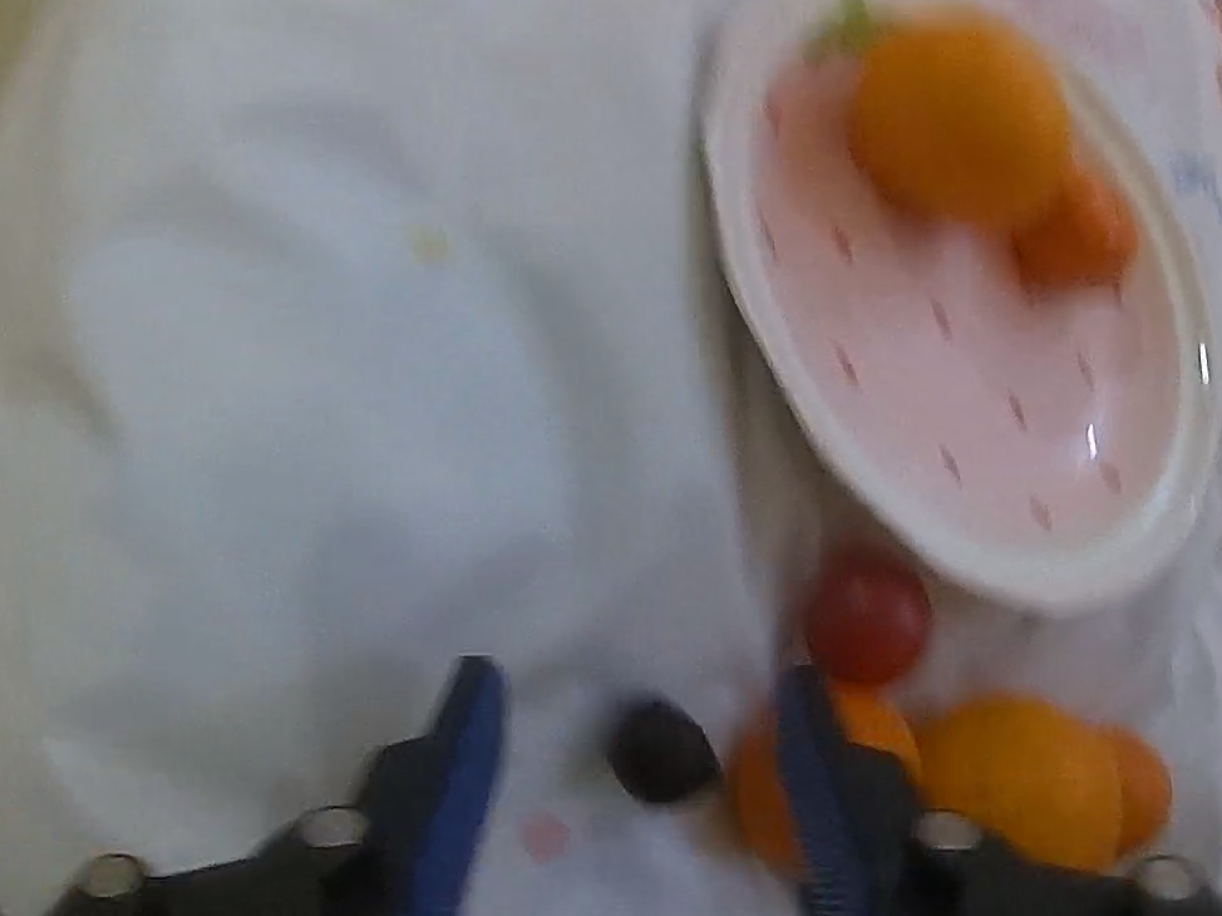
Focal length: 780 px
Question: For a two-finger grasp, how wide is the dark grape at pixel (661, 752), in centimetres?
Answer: 2.0 centimetres.

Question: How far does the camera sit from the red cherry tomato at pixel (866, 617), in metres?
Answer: 0.167 metres.

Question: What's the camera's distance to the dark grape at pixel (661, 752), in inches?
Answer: 5.8 inches.

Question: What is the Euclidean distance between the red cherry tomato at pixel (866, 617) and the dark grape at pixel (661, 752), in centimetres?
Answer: 5.5 centimetres.

